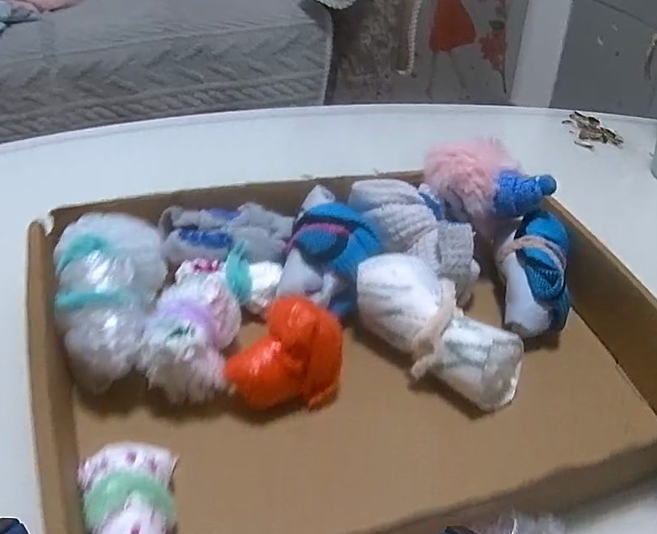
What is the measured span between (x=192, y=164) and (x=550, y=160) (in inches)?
13.21

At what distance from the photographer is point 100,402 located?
275mm

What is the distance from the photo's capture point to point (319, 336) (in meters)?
0.279

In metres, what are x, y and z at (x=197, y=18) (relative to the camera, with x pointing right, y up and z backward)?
(-0.239, 0.503, -1.164)

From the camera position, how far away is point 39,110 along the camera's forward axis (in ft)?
3.504

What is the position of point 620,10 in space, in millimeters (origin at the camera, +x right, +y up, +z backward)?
(749, 676, -1383)

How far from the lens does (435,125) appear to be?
23.91 inches

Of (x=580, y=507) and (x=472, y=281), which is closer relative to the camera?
(x=580, y=507)

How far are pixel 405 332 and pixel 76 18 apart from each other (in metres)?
1.133

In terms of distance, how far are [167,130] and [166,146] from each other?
0.109 ft

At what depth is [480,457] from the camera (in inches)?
10.90

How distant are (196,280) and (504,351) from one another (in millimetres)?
149

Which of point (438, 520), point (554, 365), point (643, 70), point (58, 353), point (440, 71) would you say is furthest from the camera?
point (440, 71)

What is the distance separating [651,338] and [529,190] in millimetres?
109

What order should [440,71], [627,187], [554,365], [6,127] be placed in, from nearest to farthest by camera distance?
[554,365] → [627,187] → [6,127] → [440,71]

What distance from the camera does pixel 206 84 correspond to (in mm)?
1191

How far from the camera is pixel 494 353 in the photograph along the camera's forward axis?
0.939 ft

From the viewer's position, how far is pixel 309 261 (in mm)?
316

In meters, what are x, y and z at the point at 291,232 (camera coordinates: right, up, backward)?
(-0.021, 0.020, -0.354)

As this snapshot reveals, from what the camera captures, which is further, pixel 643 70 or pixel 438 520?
pixel 643 70

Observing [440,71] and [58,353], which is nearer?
[58,353]

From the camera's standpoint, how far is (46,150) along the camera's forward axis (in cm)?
49.4

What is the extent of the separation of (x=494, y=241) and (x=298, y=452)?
183 millimetres
